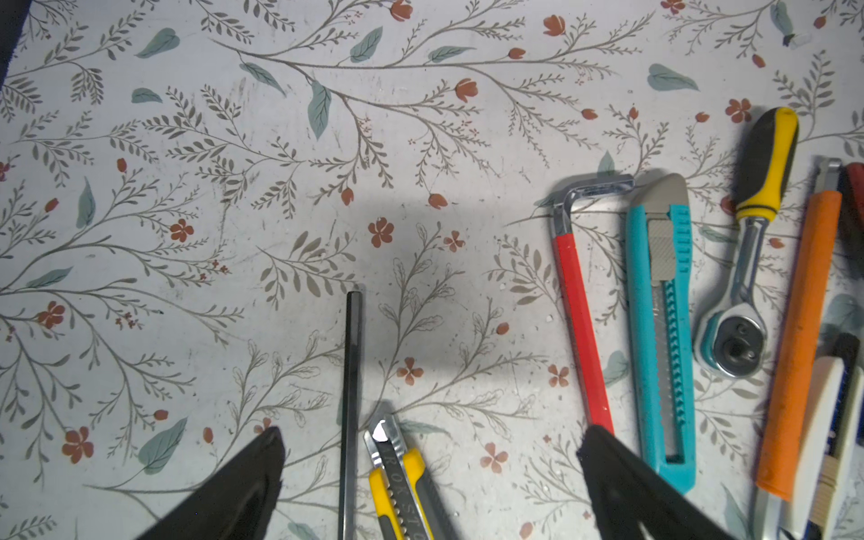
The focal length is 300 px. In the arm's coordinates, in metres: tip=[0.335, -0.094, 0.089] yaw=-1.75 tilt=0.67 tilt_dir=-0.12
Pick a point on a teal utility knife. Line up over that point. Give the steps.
Teal utility knife: at (658, 216)
Going straight down, the gripper lands at: (436, 397)
Error right in the picture ≈ 0.124 m
Error up in the picture ≈ 0.092 m
Picture right, in the arm's axes = (cos(yaw), sin(yaw)) = (cos(-1.75), sin(-1.75)) = (-0.178, -0.984)
Picture up, in the arm's axes = (-sin(yaw), cos(yaw)) = (0.984, -0.178)
Move = error right × picture right + error up × picture up = 0.124 × (-0.178, -0.984) + 0.092 × (0.984, -0.178) = (0.068, -0.138) m
Target = tip + move = (0.335, -0.094) + (0.068, -0.138) = (0.403, -0.232) m
Length of the move = √(0.068² + (-0.138)²) = 0.154 m
Lined up before the move (within 0.02 m)? 0.154 ≥ 0.02, so no
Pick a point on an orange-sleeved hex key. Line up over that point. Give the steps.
Orange-sleeved hex key: at (781, 441)
Going straight down, the gripper lands at: (436, 397)
Error right in the picture ≈ 0.174 m
Error up in the picture ≈ -0.017 m
Picture right, in the arm's axes = (cos(yaw), sin(yaw)) = (cos(-1.75), sin(-1.75)) = (-0.178, -0.984)
Picture up, in the arm's axes = (-sin(yaw), cos(yaw)) = (0.984, -0.178)
Move = error right × picture right + error up × picture up = 0.174 × (-0.178, -0.984) + (-0.017) × (0.984, -0.178) = (-0.048, -0.168) m
Target = tip + move = (0.335, -0.094) + (-0.048, -0.168) = (0.287, -0.262) m
Length of the move = √((-0.048)² + (-0.168)²) = 0.175 m
Lined up before the move (within 0.02 m)? 0.175 ≥ 0.02, so no
